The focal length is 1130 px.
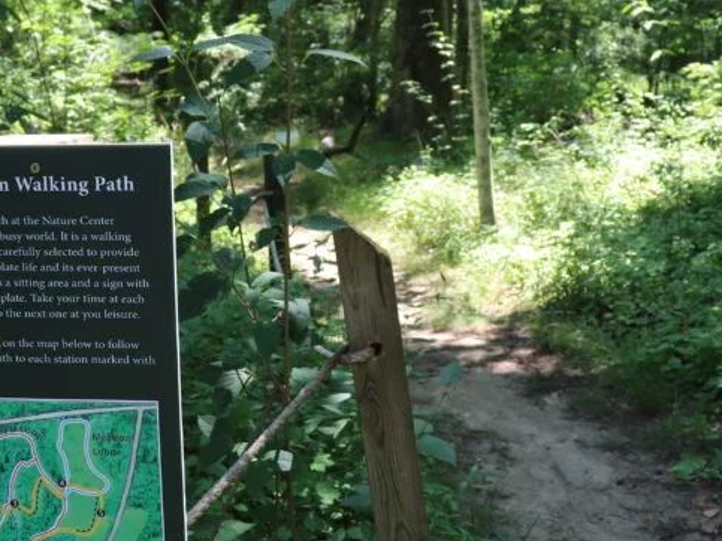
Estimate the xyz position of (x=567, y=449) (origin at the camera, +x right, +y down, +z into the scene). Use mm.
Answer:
(1274, 1095, 6992)

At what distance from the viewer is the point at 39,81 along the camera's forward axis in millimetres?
10487

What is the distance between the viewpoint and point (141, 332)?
2043 millimetres

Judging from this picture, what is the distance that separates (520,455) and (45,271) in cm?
519

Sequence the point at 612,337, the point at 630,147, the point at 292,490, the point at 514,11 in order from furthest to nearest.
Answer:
1. the point at 514,11
2. the point at 630,147
3. the point at 612,337
4. the point at 292,490

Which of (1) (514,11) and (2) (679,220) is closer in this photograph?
(2) (679,220)

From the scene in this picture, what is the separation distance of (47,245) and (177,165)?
1096 cm

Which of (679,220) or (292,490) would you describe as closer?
(292,490)

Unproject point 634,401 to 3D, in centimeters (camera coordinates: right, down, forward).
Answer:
(182, 86, 748)

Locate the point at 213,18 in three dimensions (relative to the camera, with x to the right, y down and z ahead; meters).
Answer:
(-2.95, -5.03, 22.42)

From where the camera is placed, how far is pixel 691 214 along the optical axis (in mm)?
10051

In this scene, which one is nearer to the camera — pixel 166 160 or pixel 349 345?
pixel 166 160

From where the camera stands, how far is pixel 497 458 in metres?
6.80

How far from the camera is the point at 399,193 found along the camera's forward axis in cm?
1361

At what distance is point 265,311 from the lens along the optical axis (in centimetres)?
388

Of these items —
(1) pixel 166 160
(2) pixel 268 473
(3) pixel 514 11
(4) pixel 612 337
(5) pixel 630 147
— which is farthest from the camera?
(3) pixel 514 11

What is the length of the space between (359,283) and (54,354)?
125cm

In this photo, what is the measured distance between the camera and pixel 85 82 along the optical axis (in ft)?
37.2

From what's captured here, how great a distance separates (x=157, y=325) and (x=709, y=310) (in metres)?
6.48

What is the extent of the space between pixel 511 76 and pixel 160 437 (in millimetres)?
15075

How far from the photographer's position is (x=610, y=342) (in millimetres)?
8238

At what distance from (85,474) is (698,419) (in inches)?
216

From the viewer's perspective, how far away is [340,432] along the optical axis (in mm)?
4425
